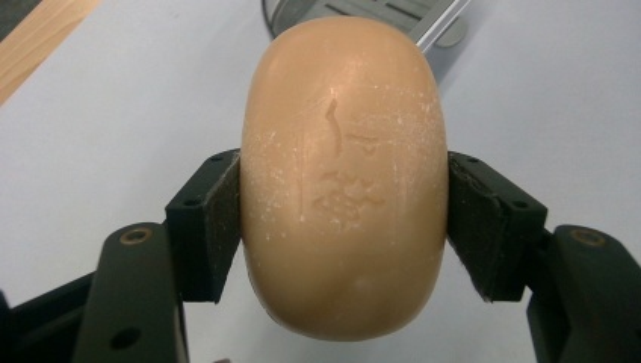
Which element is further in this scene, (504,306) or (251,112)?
(504,306)

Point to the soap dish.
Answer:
(445, 26)

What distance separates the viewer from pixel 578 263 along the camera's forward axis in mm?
63

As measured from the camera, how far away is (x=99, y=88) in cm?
22.5

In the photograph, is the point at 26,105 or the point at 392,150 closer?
the point at 392,150

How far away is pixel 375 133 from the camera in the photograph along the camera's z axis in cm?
8.3

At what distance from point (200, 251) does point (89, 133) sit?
19.9 centimetres

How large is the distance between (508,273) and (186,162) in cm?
19.0

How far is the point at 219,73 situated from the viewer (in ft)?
0.72

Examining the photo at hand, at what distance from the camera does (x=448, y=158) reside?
10.3cm

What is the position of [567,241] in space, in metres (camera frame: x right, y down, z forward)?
(0.053, 0.013, 0.069)

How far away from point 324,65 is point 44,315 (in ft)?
0.27

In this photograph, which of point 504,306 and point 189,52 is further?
point 189,52

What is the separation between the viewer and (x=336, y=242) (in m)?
0.08

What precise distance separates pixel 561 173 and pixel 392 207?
0.547 ft

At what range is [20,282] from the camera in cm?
20.4

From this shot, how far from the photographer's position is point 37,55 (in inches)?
10.08

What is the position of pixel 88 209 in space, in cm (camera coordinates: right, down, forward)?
(-14.9, 1.9, 21.0)
